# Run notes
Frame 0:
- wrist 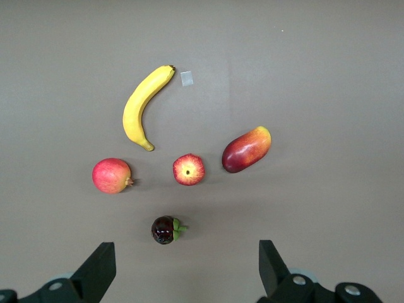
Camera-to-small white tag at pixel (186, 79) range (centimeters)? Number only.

53.6

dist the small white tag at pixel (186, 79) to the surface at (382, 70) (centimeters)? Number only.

42.2

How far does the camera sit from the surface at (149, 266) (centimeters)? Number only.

59.6

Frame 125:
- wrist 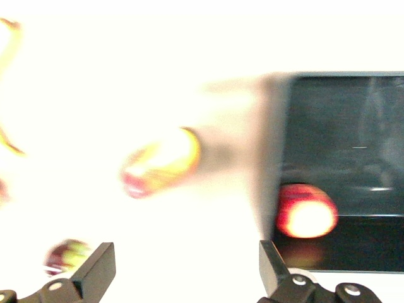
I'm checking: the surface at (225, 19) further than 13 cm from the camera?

Yes

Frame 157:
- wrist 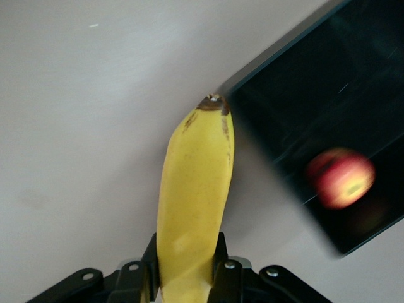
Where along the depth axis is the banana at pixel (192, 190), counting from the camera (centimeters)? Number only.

12.5

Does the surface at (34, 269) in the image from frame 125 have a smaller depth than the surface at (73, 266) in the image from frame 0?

Yes

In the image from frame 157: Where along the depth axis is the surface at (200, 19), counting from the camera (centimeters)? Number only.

27.4

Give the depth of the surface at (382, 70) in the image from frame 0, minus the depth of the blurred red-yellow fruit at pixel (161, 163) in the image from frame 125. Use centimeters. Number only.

22.0

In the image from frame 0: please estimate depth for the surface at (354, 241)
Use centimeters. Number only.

57.3

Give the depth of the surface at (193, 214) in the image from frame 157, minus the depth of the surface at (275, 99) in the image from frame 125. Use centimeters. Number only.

-18.6

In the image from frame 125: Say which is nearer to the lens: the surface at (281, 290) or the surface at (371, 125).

surface at (281, 290)

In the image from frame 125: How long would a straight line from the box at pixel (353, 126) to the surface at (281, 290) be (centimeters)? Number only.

29.7

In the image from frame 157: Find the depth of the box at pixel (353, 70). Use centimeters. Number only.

31.4

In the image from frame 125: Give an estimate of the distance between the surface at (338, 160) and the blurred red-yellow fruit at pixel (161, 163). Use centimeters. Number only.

24.9

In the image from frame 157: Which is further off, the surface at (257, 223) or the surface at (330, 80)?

surface at (257, 223)

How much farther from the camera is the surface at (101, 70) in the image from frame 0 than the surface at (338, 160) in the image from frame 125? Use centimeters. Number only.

19.1

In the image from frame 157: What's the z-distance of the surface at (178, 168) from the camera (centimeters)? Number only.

12.6

